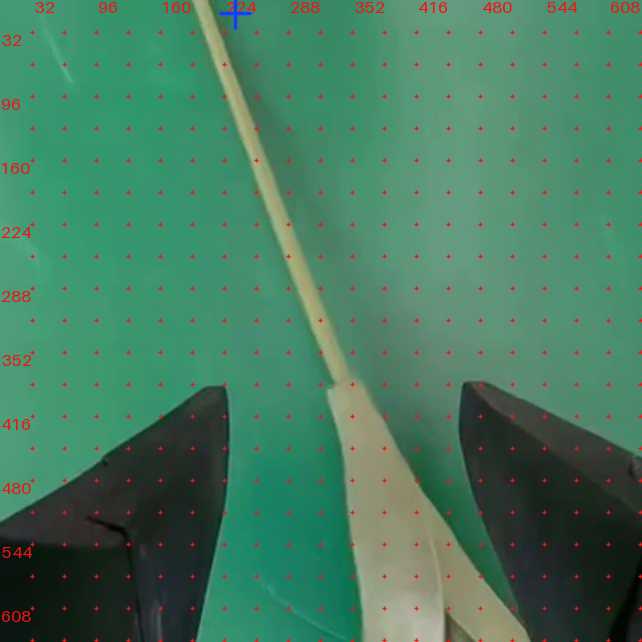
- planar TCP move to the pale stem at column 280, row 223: left by 0.011 m, up by 0.024 m
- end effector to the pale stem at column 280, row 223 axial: 0.056 m
